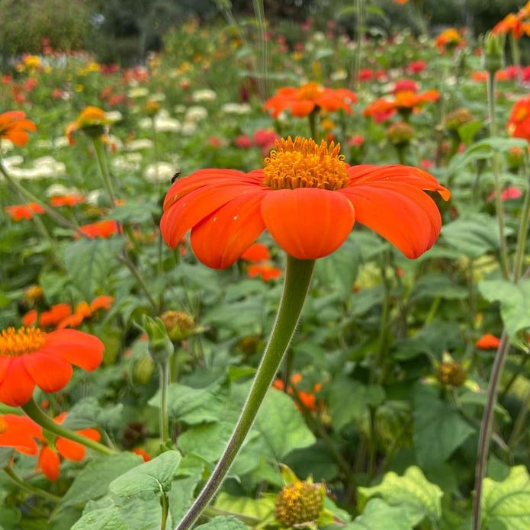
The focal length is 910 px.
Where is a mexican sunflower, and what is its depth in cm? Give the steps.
Position in the image: (302, 205)
Edge pixels: (165, 210), (448, 196)
Span in pixels = sqrt((448 - 165)^2 + (210 - 196)^2) = 283 px
Physical span: about 7.5 cm
Distance = focal length * physical span / span in pixels = 910 * 7.5 / 283 = 24.1 cm
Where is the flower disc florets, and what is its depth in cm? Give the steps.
Position in the image: (305, 165)
Edge pixels: (265, 163), (347, 167)
Span in pixels = sqrt((347 - 265)^2 + (167 - 163)^2) = 82 px
Physical span: about 2.3 cm
Distance = focal length * physical span / span in pixels = 910 * 2.3 / 82 = 25.5 cm
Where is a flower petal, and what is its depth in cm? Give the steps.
Position in the image: (397, 216)
Edge pixels: (342, 189), (438, 236)
Span in pixels = sqrt((438 - 342)^2 + (236 - 189)^2) = 107 px
Physical span: about 2.8 cm
Distance = focal length * physical span / span in pixels = 910 * 2.8 / 107 = 23.8 cm
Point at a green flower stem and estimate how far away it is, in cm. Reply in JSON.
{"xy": [505, 338], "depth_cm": 37.5}
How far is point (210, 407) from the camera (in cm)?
30.7
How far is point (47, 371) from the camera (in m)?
0.294
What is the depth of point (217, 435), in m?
0.296
